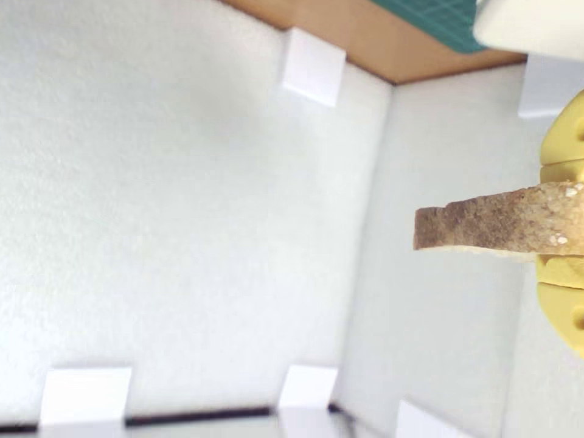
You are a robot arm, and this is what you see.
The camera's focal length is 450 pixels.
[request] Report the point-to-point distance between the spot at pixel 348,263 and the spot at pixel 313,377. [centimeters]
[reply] approx. 14.7 cm
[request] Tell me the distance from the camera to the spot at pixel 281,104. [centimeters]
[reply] approx. 50.4 cm
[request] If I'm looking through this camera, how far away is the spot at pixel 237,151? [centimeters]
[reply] approx. 47.8 cm
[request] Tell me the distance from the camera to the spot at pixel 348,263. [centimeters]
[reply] approx. 57.3 cm
